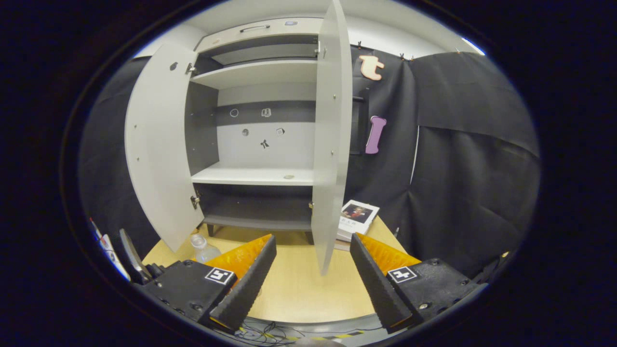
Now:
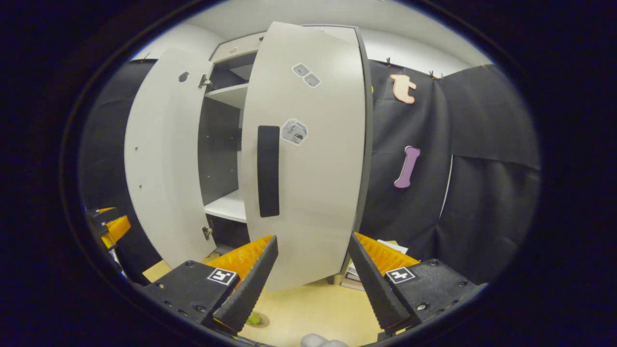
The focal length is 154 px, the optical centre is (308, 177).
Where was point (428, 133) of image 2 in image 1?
[394, 106]
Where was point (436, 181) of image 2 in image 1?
[404, 149]
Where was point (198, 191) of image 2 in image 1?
[185, 163]
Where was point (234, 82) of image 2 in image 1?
[215, 67]
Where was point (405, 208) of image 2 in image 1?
[375, 174]
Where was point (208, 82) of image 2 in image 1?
[193, 68]
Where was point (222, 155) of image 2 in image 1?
[205, 130]
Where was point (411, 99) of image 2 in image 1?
[378, 76]
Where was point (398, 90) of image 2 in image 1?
[366, 69]
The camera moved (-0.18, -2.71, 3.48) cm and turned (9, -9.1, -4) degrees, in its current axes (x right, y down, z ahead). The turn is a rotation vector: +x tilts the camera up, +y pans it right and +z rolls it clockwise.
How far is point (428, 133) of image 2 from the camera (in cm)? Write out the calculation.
Match in image 1: (394, 106)
Lens distortion: too large to triangulate
Depth by eye ≈ 30.3 cm
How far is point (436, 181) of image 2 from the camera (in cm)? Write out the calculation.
Match in image 1: (404, 149)
Lens distortion: too large to triangulate
Depth by eye ≈ 32.1 cm
